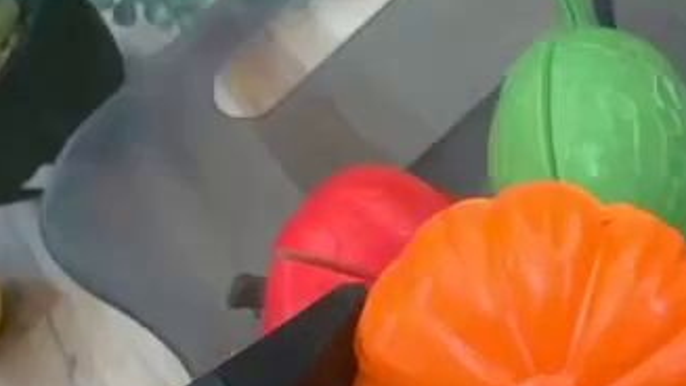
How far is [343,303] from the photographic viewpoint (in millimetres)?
98

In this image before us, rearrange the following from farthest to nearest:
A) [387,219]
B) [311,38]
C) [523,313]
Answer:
1. [311,38]
2. [387,219]
3. [523,313]

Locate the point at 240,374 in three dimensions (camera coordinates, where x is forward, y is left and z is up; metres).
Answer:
(0.076, 0.011, -0.019)

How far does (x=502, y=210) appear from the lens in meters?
0.086

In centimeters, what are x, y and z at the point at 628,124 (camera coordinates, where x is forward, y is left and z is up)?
(12.7, -5.6, 1.3)

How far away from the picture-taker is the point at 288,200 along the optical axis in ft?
0.749

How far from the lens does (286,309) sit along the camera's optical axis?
14.3 centimetres

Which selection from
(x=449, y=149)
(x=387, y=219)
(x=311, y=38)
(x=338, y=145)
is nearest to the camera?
(x=387, y=219)

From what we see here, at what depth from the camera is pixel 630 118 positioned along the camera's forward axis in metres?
0.128

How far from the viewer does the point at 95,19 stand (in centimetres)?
26.0

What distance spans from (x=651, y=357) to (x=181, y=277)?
0.390 feet

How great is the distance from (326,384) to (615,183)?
7.0 cm

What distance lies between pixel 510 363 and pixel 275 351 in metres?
0.027

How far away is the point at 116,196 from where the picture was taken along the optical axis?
16.1 centimetres

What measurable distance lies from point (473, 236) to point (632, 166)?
56 mm

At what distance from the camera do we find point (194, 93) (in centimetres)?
16.2

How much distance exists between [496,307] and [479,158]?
12.4 cm

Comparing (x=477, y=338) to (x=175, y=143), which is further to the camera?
(x=175, y=143)

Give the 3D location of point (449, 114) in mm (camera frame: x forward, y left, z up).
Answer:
(209, -33, 24)

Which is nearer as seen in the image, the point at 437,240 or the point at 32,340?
the point at 437,240

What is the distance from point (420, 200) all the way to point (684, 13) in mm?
102

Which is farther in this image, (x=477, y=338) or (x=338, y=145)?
(x=338, y=145)

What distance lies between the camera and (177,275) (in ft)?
0.552
